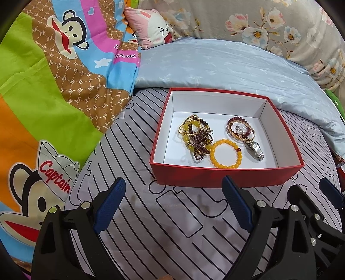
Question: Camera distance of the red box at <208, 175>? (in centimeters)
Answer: 15.0

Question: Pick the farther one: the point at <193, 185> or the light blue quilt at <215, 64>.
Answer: light blue quilt at <215, 64>

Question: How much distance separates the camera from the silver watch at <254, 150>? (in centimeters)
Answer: 21.0

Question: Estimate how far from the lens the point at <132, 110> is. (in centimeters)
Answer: 32.3

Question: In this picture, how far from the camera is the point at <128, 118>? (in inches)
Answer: 12.0

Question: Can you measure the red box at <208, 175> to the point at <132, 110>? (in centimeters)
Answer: 25.4

